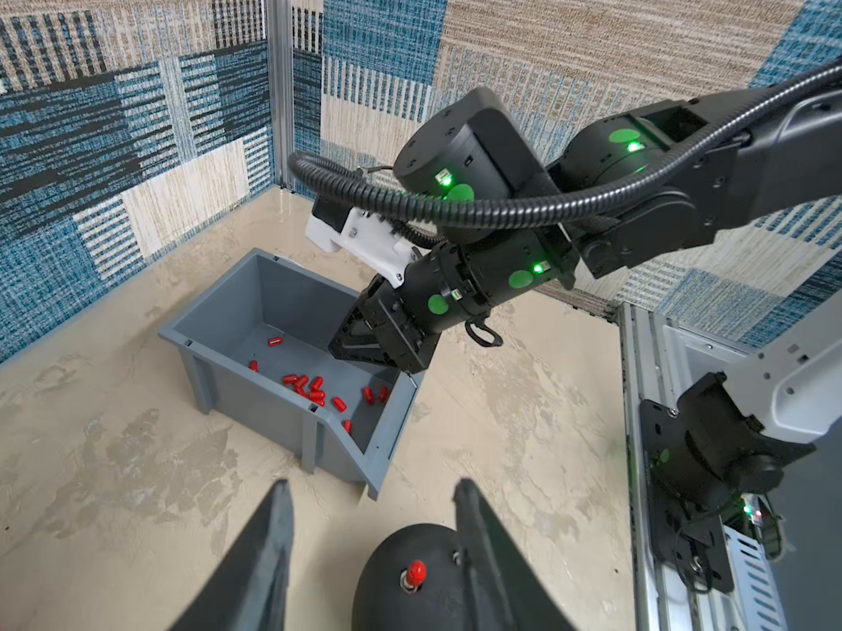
Input: Which way in the onboard image, up or down, gets the tool pointing at the red cap seen at x=414, y=576?
Output: Down.
Input: Left or right of the claw is the red cap seen at x=414, y=576?
Output: Right.
Input: how far is the grey bin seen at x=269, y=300 off the gripper centerline, left or right?
Output: Left 14.4cm.
Input: how far ahead of the gripper tips is the red cap seen at x=414, y=576 along its axis
Output: 7.4cm.
Input: What forward advance puts the fingertips level with the grey bin?
Output: 37.9cm.
